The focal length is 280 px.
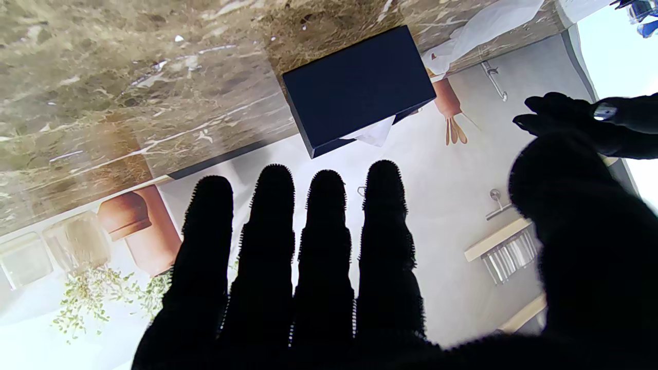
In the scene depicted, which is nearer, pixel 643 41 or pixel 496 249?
pixel 496 249

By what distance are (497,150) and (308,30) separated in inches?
29.10

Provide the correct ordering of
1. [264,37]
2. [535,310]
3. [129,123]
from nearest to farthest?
[264,37] < [129,123] < [535,310]

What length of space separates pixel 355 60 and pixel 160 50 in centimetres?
16.5

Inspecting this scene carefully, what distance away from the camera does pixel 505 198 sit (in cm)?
74.3

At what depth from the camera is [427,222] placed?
26.87 inches

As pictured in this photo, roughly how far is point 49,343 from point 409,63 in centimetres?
68.6

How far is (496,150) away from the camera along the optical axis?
29.67 inches

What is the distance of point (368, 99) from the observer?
25.8 cm

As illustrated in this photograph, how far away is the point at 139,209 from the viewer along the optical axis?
1.681ft

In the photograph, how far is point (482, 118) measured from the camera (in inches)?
29.79

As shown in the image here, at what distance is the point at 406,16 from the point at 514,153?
2.283ft

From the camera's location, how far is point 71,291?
18.72 inches

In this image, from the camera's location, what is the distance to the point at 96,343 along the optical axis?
0.478 metres

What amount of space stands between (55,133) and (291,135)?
1.431 ft

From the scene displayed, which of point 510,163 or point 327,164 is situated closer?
point 327,164

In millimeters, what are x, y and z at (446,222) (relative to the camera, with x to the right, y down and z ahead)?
(315, 95, 694)

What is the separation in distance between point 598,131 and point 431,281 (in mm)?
478

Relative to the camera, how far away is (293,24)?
0.611 ft

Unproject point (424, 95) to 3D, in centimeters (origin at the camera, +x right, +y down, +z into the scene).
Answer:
(9.7, -8.1, 25.9)

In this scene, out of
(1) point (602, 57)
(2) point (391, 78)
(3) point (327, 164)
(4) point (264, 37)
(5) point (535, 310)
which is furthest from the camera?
(1) point (602, 57)

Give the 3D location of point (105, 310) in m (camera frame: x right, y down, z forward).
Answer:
(-0.375, 0.222, 0.487)
